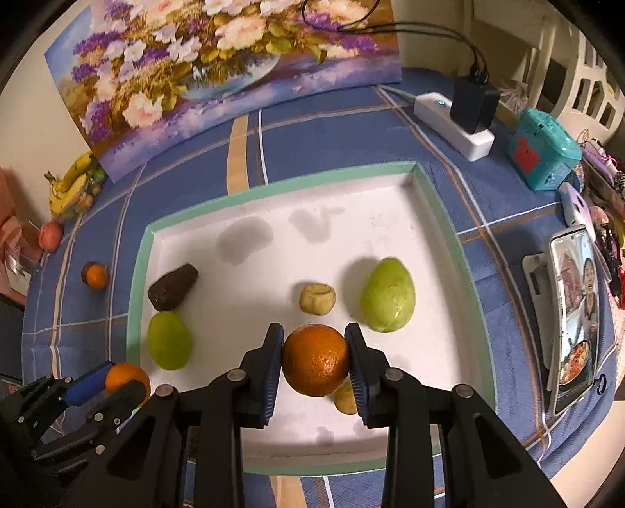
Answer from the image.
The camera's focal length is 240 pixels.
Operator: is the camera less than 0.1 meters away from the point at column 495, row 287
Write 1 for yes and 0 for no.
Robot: 0
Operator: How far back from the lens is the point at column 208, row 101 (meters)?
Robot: 0.290 meters
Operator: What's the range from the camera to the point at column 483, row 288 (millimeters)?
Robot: 166 millimeters
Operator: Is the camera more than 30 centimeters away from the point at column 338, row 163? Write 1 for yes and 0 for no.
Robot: 0
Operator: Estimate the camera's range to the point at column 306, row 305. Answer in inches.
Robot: 6.5 inches
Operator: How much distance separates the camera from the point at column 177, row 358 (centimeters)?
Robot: 16.2 centimeters
